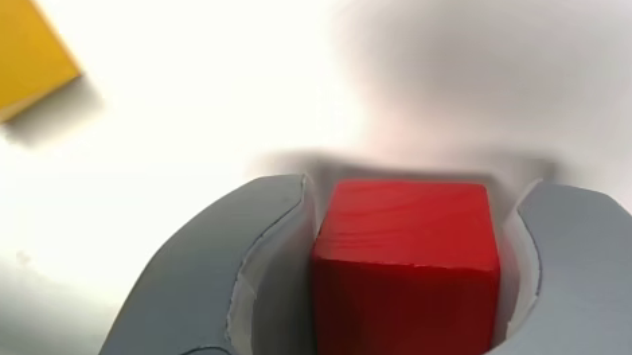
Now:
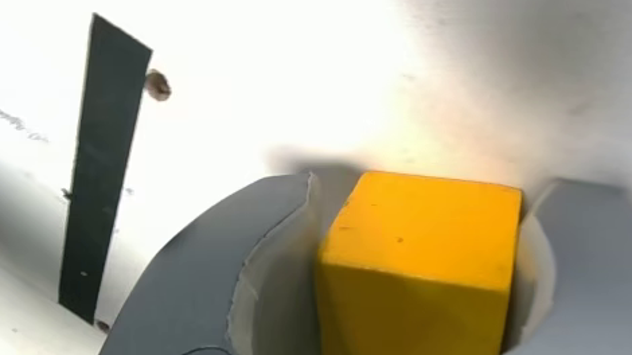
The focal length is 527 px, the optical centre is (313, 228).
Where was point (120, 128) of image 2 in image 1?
out of view
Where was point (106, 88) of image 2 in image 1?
out of view
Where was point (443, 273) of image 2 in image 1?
moved
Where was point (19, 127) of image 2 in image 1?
out of view
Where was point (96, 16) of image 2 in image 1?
out of view
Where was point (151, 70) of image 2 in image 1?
out of view
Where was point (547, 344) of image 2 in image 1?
on the gripper
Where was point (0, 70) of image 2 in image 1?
out of view
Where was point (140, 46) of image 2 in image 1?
out of view
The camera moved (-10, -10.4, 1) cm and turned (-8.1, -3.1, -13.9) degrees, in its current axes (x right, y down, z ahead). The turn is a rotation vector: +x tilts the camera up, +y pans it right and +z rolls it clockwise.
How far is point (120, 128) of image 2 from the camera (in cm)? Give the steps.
Match in image 1: out of view, so can't triangulate
Depth by eye ≈ 16.6 cm
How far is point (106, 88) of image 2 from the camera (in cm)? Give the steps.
Match in image 1: out of view, so can't triangulate
Depth by eye ≈ 15.9 cm
